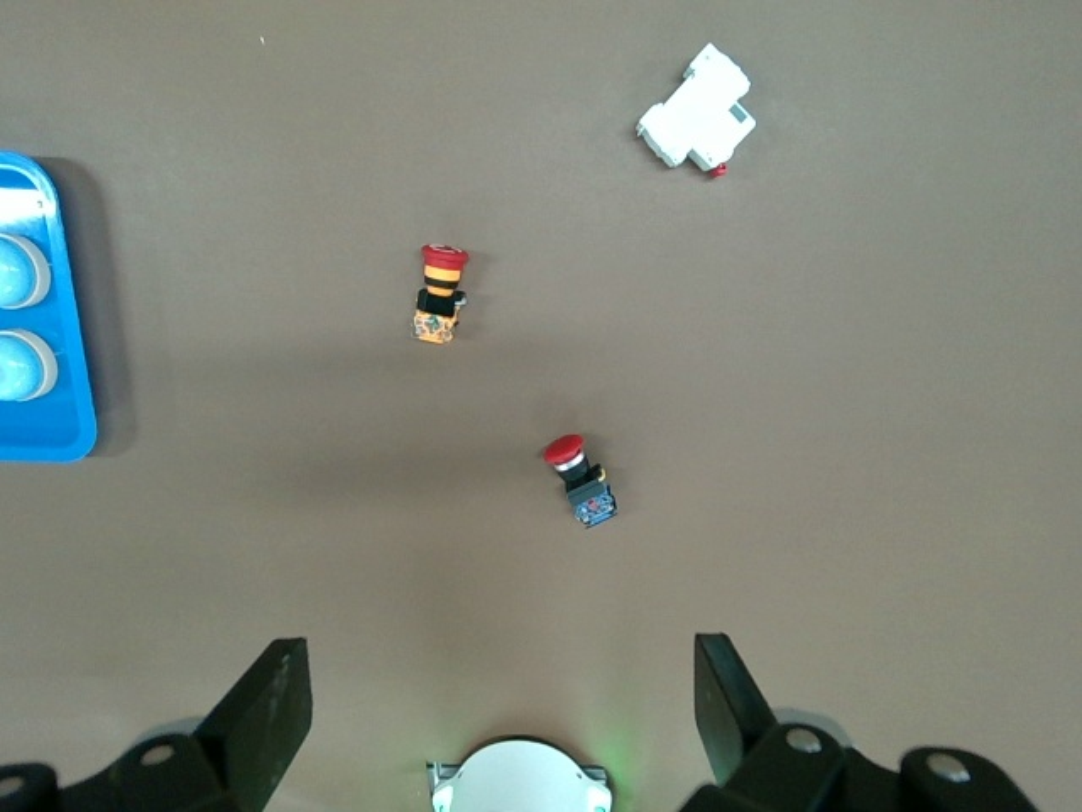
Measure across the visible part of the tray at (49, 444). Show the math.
Physical span ≈ 25.2 cm
Edges: (49, 175), (49, 462)
Span in the image = 462 - 175 = 287 px
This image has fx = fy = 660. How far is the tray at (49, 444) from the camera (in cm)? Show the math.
Depth = focal length · physical span / span in the image = 660 · 25.2 / 287 = 58.0 cm
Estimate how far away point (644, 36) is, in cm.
50.0
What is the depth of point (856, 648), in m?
0.64
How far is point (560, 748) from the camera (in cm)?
68.5
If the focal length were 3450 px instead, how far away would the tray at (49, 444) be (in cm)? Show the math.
Depth = focal length · physical span / span in the image = 3450 · 25.2 / 287 = 302.9 cm
